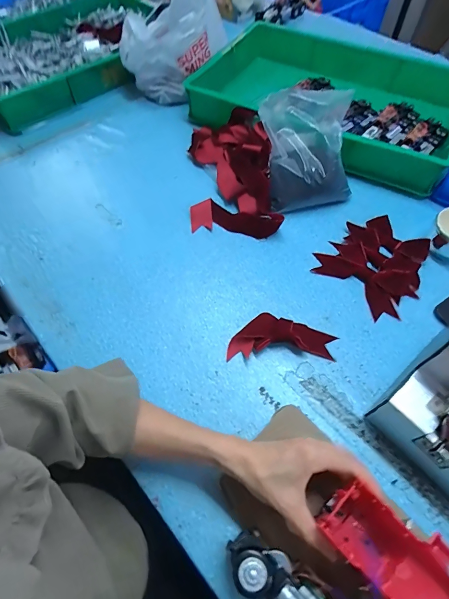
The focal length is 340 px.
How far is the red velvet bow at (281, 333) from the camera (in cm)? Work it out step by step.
Endpoints: (231, 338), (337, 338)
Physical size ≈ 15.2 cm
Size in the image = 337 − 231 = 106 px
Depth = focal length × physical size ÷ size in the image = 340 × 15.2 ÷ 106 = 48.8 cm
